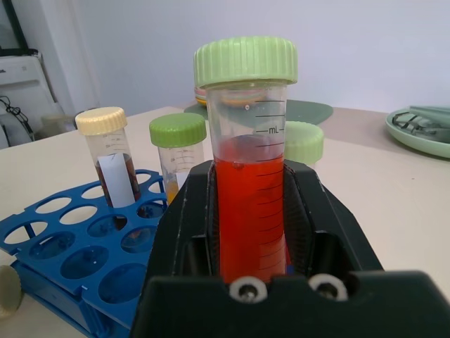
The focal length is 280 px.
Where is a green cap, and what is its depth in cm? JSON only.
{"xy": [249, 58], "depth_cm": 7.3}
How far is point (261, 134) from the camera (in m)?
0.085
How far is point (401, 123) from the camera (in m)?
0.426
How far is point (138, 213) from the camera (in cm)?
21.7
